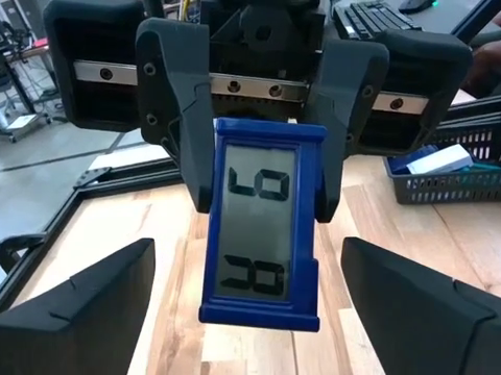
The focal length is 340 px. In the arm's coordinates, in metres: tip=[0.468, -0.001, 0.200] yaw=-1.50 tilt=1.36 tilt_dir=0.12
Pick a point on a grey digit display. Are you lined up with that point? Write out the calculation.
Grey digit display: pixel (253, 272)
Going straight down, the gripper lands at: (251, 249)
Gap right in the picture ~ 0.000 m
Gap up in the picture ~ -0.014 m
Picture right, in the arm's axes = (cos(yaw), sin(yaw)) = (cos(-1.50), sin(-1.50)) = (0.071, -0.997)
Picture up, in the arm's axes = (-sin(yaw), cos(yaw)) = (0.997, 0.071)
Move = gap right * picture right + gap up * picture up = 0.000 * (0.071, -0.997) + (-0.014) * (0.997, 0.071) = (-0.014, -0.001) m
Target = tip + move = (0.468, -0.001) + (-0.014, -0.001) = (0.454, -0.002) m
Distance to move = sqrt((-0.014)**2 + (-0.001)**2) = 0.014 m
Lined up (within 0.02 m)? 0.014 < 0.02, so yes
